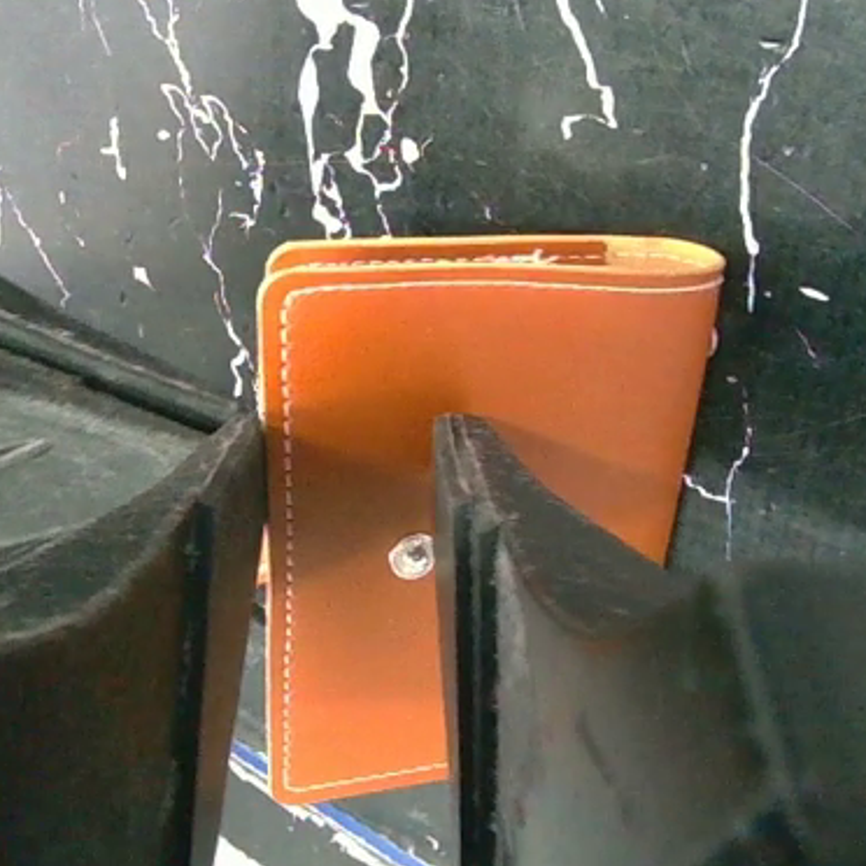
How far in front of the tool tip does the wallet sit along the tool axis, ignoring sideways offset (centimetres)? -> 0.8 cm.
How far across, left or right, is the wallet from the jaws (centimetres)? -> Right 3.5 cm.
